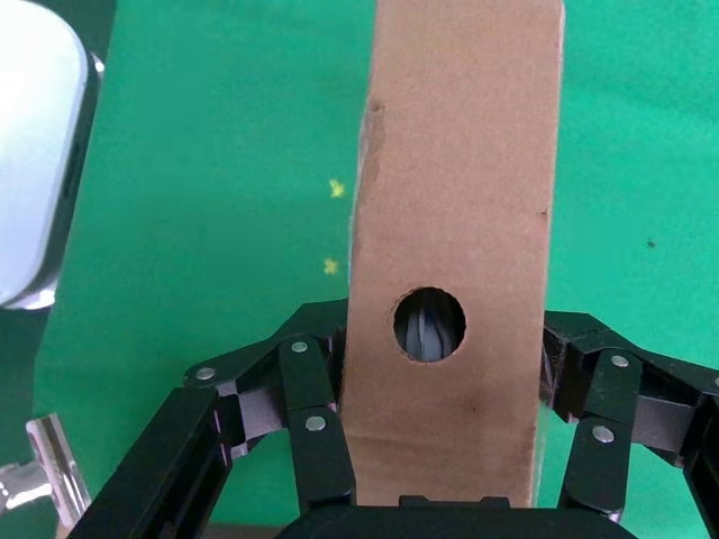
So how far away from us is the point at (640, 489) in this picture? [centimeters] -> It's about 37.0 cm away.
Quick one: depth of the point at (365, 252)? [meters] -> About 0.122 m from the camera.
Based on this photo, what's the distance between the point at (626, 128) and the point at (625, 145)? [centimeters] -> It's about 1.5 cm.
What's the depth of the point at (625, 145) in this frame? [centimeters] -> The point at (625, 145) sits about 39.5 cm away.
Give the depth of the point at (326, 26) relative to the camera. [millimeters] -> I'd estimate 383 mm.
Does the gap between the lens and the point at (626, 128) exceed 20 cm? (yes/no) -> Yes
